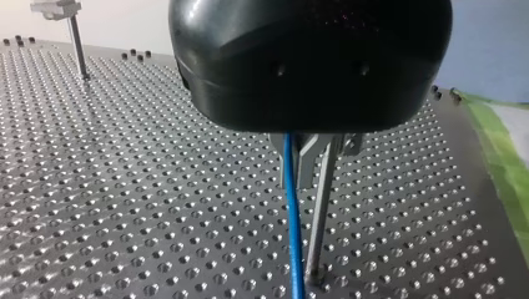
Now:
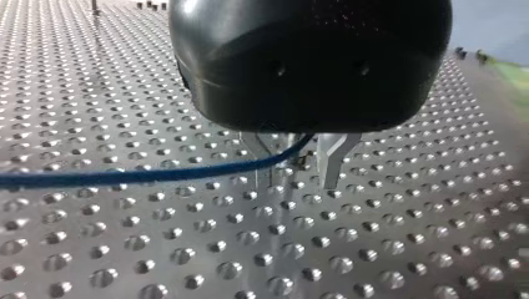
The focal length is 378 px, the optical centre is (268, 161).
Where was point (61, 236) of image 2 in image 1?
out of view
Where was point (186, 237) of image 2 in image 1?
out of view
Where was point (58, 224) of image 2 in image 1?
out of view
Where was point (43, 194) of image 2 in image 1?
out of view
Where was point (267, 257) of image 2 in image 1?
out of view
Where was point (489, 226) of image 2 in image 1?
out of view
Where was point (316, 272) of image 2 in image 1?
out of view
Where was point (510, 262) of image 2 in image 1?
out of view
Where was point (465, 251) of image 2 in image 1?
out of view
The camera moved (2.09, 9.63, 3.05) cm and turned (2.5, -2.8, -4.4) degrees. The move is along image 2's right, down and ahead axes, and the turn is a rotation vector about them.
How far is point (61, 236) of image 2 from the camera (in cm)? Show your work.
In image 1: out of view, so can't triangulate
Depth by eye ≈ 15.2 cm
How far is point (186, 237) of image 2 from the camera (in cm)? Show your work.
In image 1: out of view, so can't triangulate
Depth by eye ≈ 15.7 cm
